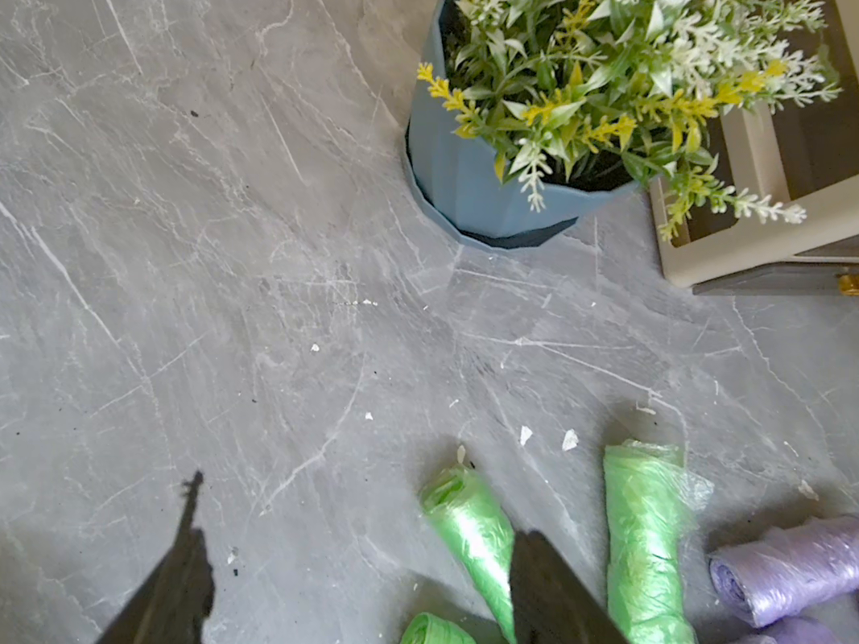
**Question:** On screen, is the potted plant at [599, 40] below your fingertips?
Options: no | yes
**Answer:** no

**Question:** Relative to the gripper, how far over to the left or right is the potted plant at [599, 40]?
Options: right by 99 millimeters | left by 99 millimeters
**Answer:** right by 99 millimeters

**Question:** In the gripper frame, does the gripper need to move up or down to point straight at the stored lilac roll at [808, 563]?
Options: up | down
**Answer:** down

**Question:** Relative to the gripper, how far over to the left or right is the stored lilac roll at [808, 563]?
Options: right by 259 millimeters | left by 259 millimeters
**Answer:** right by 259 millimeters

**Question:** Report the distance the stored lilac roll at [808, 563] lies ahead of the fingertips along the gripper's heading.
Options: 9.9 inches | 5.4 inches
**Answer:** 5.4 inches

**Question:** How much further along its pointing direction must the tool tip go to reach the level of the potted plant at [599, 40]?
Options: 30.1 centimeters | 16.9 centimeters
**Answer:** 16.9 centimeters

